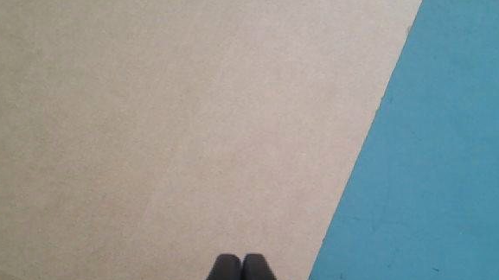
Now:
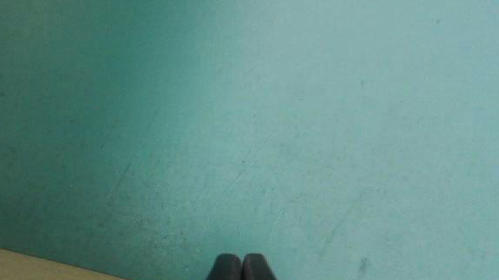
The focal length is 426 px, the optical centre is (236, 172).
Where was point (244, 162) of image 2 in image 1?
out of view
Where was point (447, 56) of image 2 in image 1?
out of view
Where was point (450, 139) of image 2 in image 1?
out of view
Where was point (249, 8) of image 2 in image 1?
out of view
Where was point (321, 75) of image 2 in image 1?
out of view
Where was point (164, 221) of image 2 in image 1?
out of view
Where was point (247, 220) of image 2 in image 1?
out of view
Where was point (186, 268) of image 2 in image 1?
out of view
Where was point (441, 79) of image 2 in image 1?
out of view
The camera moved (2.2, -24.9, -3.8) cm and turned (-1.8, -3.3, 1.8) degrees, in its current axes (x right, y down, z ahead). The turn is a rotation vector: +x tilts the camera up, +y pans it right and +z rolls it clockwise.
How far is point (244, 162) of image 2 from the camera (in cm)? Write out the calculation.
Match in image 1: out of view, so can't triangulate
Depth by eye ≈ 33.2 cm
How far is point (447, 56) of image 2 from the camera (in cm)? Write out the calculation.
Match in image 1: out of view, so can't triangulate
Depth by eye ≈ 35.2 cm
